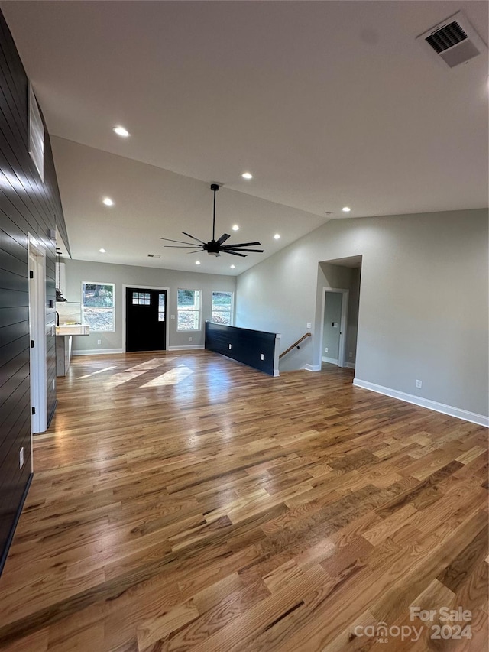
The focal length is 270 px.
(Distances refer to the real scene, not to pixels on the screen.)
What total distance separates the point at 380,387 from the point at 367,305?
157cm

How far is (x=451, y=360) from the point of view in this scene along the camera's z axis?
4105 mm

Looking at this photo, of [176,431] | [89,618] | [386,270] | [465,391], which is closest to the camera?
[89,618]

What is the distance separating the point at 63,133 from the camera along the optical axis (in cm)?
304

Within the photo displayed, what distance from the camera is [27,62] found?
1.96 metres

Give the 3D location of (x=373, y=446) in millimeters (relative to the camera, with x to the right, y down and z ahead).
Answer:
(1444, 1354, 3039)

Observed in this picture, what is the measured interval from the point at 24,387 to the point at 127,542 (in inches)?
56.5

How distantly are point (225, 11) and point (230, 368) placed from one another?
231 inches

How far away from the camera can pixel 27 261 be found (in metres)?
2.25

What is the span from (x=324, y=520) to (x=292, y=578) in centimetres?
54

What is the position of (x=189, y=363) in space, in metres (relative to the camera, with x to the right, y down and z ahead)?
(-1.43, 0.98, 7.07)

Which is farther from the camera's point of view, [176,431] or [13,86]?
[176,431]

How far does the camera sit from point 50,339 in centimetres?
344

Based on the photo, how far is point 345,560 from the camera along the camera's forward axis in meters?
1.65

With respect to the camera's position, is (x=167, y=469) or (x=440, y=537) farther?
(x=167, y=469)

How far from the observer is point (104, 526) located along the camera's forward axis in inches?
72.5

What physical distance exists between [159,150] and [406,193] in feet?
10.6

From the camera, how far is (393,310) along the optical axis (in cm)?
485

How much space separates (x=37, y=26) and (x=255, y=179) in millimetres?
2590

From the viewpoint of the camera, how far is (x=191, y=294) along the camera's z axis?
367 inches

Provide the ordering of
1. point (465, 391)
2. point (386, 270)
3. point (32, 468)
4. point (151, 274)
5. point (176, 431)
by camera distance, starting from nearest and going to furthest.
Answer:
1. point (32, 468)
2. point (176, 431)
3. point (465, 391)
4. point (386, 270)
5. point (151, 274)

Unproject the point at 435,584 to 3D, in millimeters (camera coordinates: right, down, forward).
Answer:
(1078, 1460, 1532)

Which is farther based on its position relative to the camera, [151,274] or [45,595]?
[151,274]
